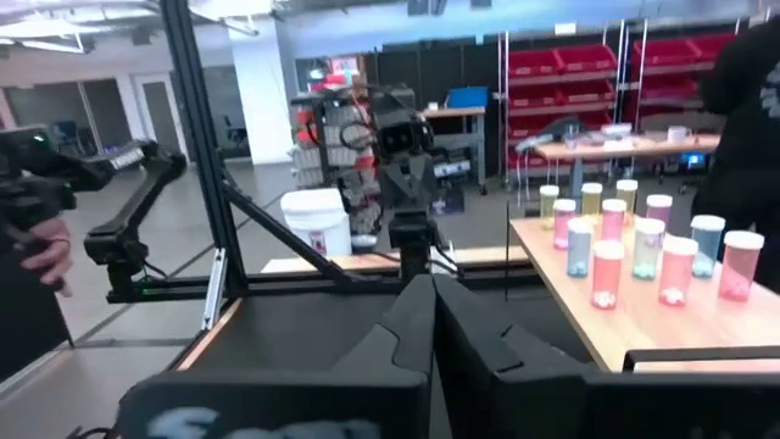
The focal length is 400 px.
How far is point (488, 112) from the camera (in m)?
4.21
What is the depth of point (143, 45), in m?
4.27
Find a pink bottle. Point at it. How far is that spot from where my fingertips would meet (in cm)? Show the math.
Where the fingertips would meet: at (429, 288), depth ≈ 10.9 cm
Pink bottle: at (744, 242), depth ≈ 35.7 cm
Forward = object depth − fingertip depth = 35.7 − 10.9 = 24.8 cm
Right of the fingertips ≈ 31.2 cm
Down from the fingertips ≈ 0.0 cm
Total distance = √(forward² + right² + down²) = √(24.8² + 31.2² + 0.0²) = 39.9 cm
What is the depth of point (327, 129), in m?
2.69
